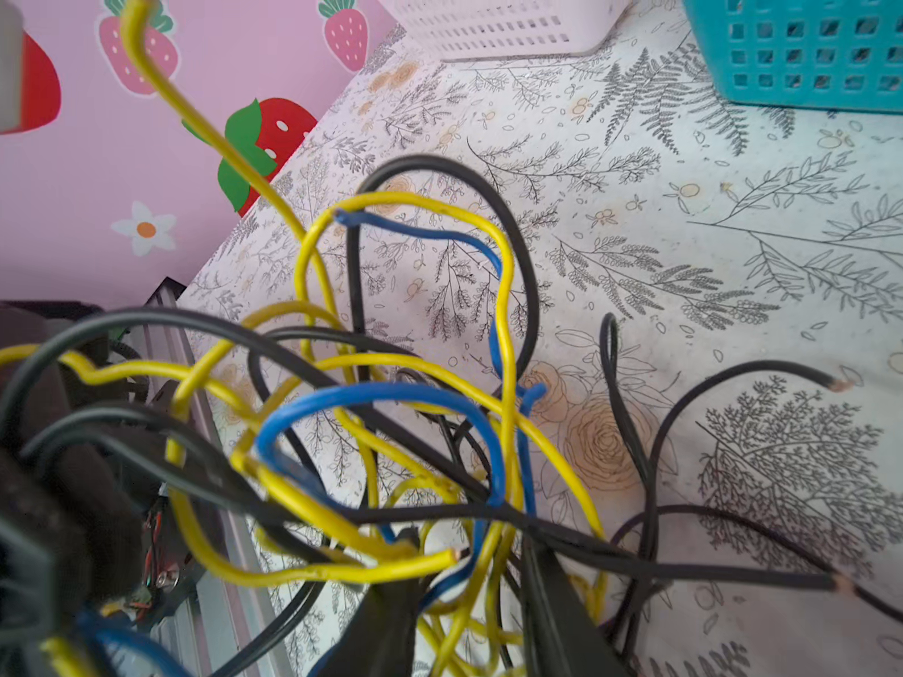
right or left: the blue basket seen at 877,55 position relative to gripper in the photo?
Right
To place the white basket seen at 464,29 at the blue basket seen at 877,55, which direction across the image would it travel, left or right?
Right
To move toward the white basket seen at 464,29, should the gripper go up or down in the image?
Up
